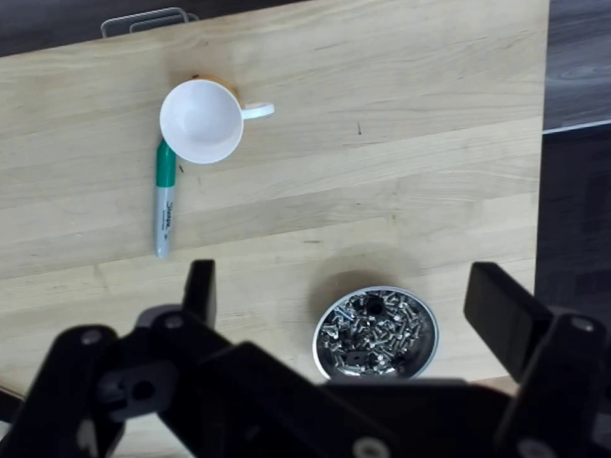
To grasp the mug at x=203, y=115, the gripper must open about 8 centimeters.
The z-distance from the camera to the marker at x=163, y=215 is 51 centimeters.
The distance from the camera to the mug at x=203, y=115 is 47 centimeters.
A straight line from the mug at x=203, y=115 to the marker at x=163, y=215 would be 12 centimeters long.
